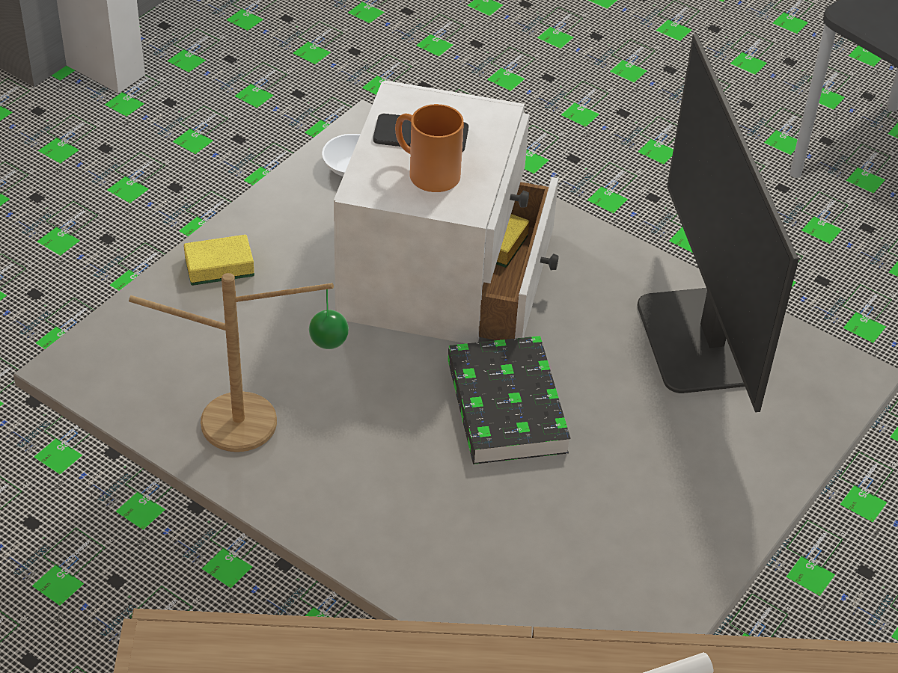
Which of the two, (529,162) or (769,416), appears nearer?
(769,416)

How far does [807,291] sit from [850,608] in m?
0.845

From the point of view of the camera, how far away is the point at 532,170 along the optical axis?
4.088 m

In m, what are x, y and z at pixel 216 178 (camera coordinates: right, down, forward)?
(-0.538, -0.366, 4.027)

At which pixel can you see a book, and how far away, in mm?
[507,400], 2681 mm

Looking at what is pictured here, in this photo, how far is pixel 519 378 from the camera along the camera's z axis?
8.905 ft

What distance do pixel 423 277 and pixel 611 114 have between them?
1645 mm

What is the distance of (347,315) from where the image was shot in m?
2.824

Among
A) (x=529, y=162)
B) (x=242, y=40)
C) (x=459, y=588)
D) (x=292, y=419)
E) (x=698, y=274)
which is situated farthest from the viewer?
(x=242, y=40)

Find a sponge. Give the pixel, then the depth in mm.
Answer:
(218, 259), 2873 mm

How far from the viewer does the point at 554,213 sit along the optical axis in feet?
9.745

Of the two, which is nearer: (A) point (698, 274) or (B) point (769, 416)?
(B) point (769, 416)

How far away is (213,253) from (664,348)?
29.87 inches

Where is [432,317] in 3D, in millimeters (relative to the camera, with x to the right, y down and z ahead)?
(-27, -31, 2784)

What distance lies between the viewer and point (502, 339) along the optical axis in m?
2.770

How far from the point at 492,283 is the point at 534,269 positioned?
0.437 ft

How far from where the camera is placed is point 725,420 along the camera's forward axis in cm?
271.6

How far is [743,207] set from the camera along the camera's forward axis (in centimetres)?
253.9

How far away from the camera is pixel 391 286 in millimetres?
2755
